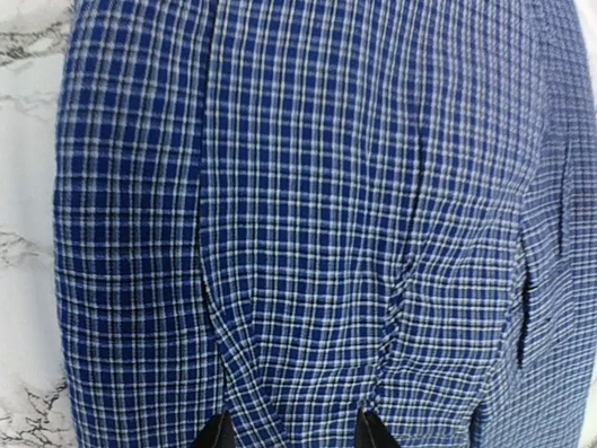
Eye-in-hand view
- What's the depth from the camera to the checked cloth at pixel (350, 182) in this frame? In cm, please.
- 14.4 cm
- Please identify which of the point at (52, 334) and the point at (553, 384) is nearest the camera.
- The point at (52, 334)
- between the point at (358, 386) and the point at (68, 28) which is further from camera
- The point at (358, 386)
